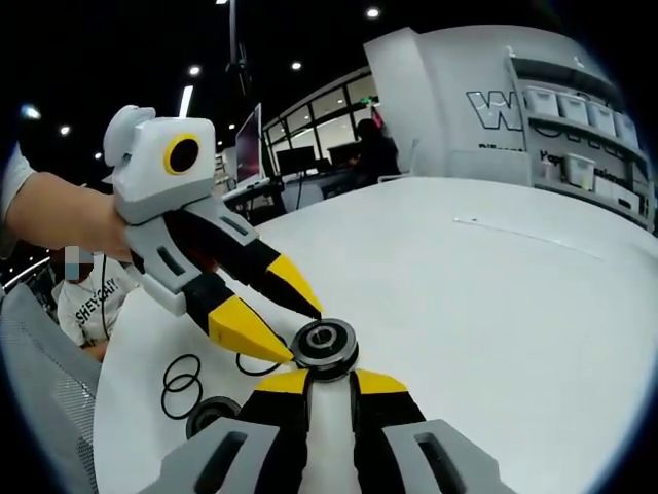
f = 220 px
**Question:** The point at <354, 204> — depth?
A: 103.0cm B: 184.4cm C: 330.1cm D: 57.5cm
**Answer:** D

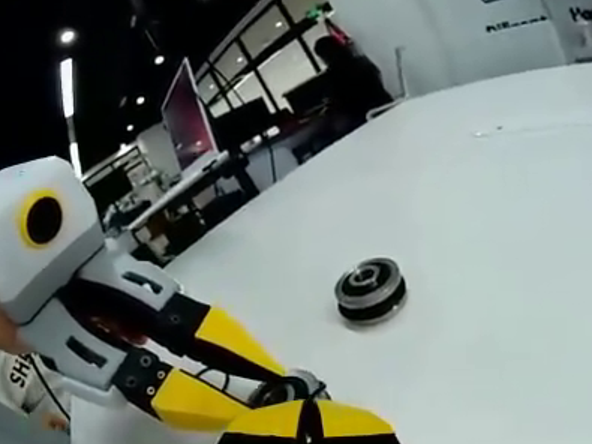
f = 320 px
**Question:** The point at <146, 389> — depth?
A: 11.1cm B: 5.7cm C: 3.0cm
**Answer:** A

